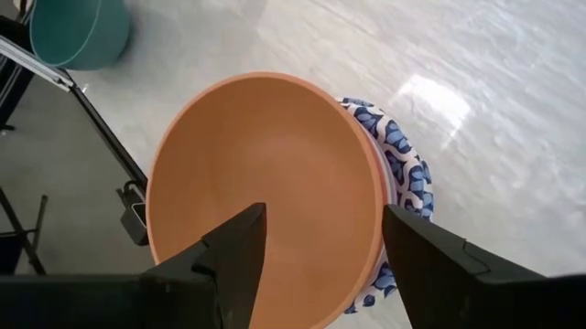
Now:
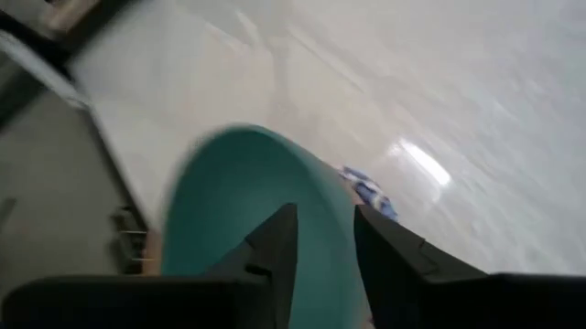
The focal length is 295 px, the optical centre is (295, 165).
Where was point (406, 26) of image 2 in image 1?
out of view
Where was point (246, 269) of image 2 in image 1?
on the gripper
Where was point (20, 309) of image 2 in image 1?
on the gripper
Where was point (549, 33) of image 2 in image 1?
out of view
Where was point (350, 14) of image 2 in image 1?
out of view
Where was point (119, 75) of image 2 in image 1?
hidden
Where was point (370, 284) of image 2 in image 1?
on the gripper
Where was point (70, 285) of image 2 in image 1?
on the gripper
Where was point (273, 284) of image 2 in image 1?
on the gripper
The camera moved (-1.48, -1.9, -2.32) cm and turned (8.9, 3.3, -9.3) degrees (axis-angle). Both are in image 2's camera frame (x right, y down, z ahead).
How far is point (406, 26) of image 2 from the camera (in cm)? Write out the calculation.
Same point in image 1: out of view, so can't triangulate
Depth by eye: about 38.5 cm
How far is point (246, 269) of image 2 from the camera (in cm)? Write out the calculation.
Same point in image 1: it moves with the camera, so can't triangulate
Depth by eye: about 6.0 cm
